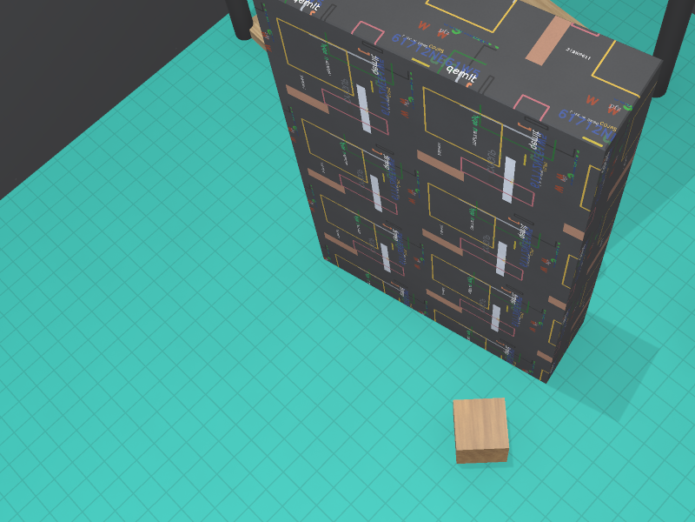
How far back from the lens is the spot at 494,510?
A. 648 millimetres B. 1371 millimetres
Answer: A. 648 millimetres
How far is the box at 462,156 from where the picture was taken?
A. 965 millimetres B. 126 millimetres C. 489 millimetres D. 248 millimetres
Answer: C. 489 millimetres
In this picture, how far from the camera is the cube at 480,431?
A. 2704 millimetres B. 638 millimetres C. 310 millimetres D. 1313 millimetres
Answer: B. 638 millimetres
Camera distance of the spot at 518,521?
A. 643 millimetres B. 400 millimetres
Answer: A. 643 millimetres
Which one is closer up, the spot at 154,321 or the spot at 553,351?
A. the spot at 553,351 B. the spot at 154,321
Answer: A. the spot at 553,351
What is the true 3D distance from the box at 462,156 to the cube at 480,431?
A. 572 millimetres B. 360 millimetres C. 227 millimetres
Answer: C. 227 millimetres
